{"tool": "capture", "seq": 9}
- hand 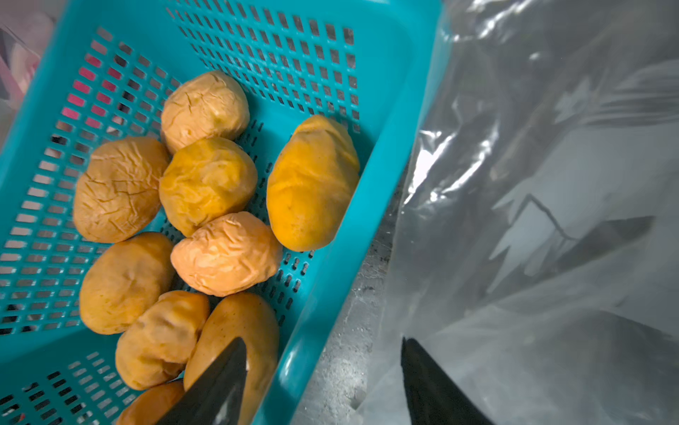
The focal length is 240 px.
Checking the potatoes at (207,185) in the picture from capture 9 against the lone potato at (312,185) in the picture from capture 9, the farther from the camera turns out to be the potatoes.
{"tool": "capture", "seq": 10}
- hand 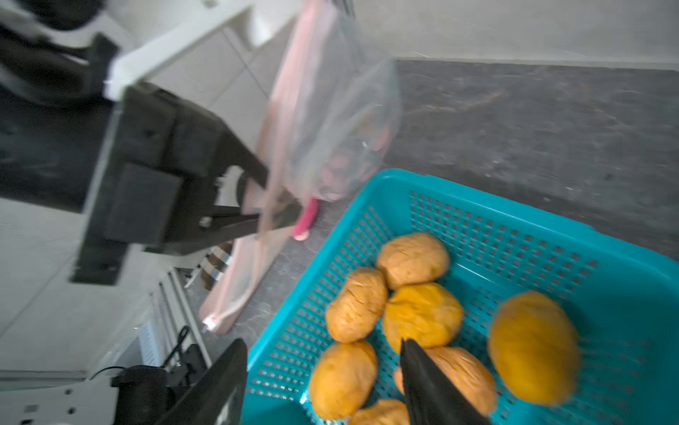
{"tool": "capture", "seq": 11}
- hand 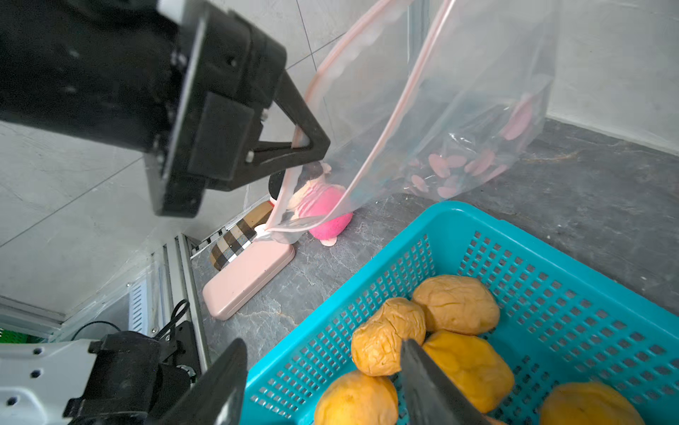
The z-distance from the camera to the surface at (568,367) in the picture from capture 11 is 23.0 cm.
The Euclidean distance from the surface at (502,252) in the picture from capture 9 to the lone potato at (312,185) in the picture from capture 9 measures 13.7 cm.
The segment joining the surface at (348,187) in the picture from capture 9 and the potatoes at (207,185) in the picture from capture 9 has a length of 10.4 cm.
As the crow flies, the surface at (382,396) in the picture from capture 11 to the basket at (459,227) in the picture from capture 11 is 18.3 cm.
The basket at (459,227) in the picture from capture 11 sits 27.0 cm from the camera.
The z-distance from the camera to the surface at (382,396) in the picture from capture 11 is 23.2 cm.
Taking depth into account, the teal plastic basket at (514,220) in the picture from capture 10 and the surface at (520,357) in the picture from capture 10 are 10.8 cm apart.
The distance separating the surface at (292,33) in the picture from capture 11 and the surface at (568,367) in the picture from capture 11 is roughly 59.7 cm.
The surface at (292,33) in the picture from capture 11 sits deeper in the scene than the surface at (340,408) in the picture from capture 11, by 23.2 cm.
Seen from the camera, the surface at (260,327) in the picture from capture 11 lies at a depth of 36.9 cm.
